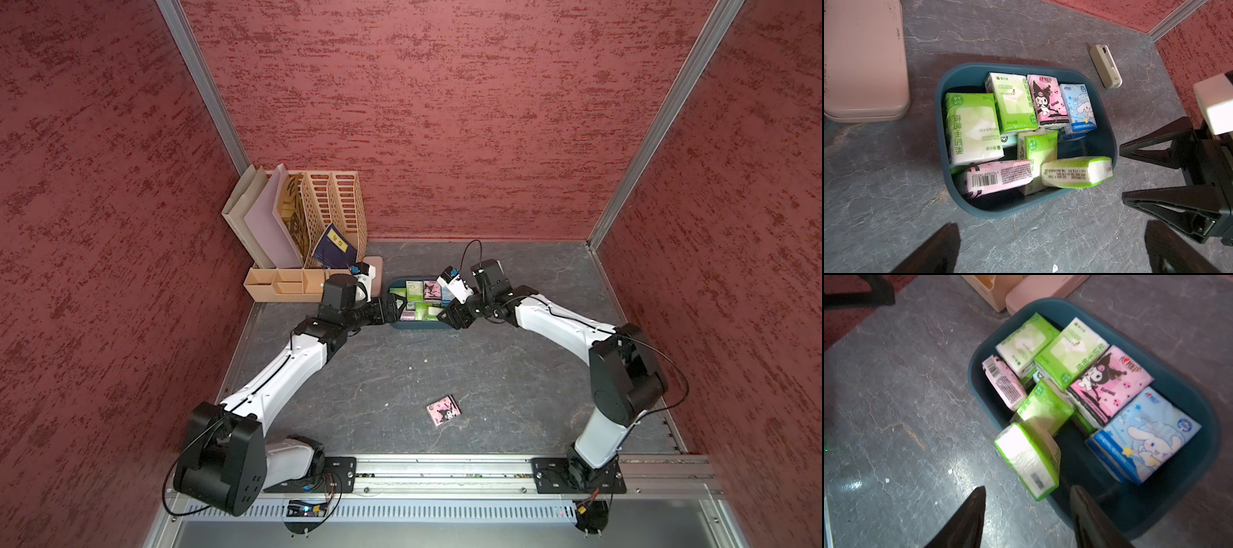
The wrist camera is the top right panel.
State the gripper-frame displacement from the fingertips to the slim pink case located at (861, 46). Give it in mm.

The gripper-frame move from the fingertips to the slim pink case located at (861, 46) is 203 mm to the left, 59 mm up and 158 mm forward.

